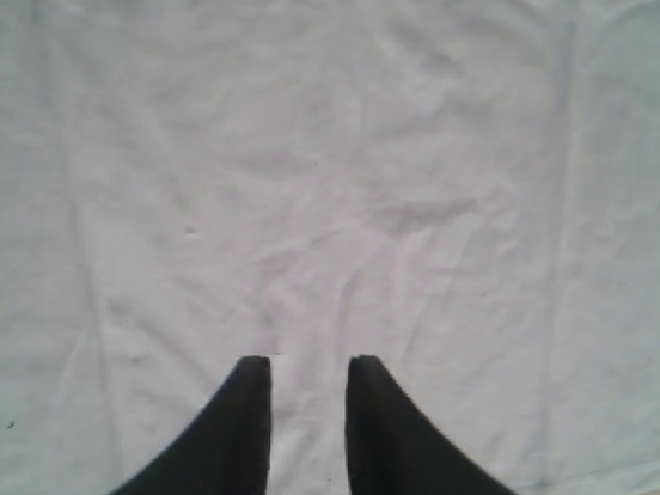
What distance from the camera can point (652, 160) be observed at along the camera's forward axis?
32.3 centimetres

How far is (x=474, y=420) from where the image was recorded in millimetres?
319

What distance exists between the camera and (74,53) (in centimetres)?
24.6

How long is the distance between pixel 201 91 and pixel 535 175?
0.564ft

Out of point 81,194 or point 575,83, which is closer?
point 81,194

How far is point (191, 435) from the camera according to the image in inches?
3.34

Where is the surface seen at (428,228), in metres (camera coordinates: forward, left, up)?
(0.298, -0.049, 0.009)

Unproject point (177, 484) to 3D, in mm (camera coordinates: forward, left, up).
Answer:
(72, 19, -29)

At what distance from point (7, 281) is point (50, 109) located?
7.7cm

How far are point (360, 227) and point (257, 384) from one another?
0.192 metres

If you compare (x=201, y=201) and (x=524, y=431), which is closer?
(x=201, y=201)

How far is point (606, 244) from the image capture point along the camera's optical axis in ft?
1.063

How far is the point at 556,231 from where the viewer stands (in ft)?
1.035

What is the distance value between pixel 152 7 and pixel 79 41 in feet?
0.112

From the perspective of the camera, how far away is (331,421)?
300 mm

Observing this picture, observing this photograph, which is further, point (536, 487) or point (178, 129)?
point (536, 487)

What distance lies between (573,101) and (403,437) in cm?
26.8

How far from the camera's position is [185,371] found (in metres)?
0.278

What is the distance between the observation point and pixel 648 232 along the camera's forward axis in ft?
1.080

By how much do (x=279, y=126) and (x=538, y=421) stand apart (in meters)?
0.211

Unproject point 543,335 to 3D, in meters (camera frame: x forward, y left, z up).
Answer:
(0.322, -0.114, -0.047)
